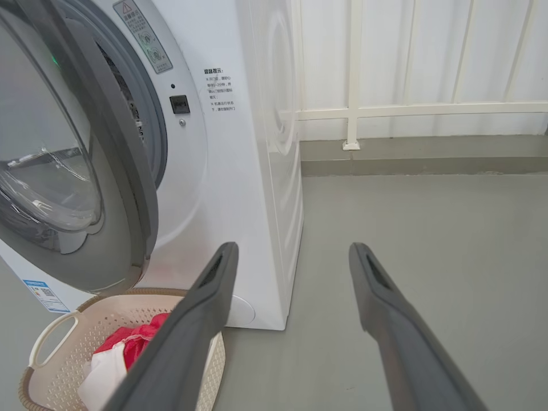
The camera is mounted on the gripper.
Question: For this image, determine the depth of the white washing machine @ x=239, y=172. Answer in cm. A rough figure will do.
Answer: 38cm

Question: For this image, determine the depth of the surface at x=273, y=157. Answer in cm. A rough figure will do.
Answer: 45cm

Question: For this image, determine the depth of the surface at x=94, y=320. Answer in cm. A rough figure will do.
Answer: 53cm

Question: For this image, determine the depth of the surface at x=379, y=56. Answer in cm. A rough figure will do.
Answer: 120cm

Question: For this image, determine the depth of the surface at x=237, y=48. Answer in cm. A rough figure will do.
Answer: 31cm

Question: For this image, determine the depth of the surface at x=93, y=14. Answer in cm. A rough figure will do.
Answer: 33cm

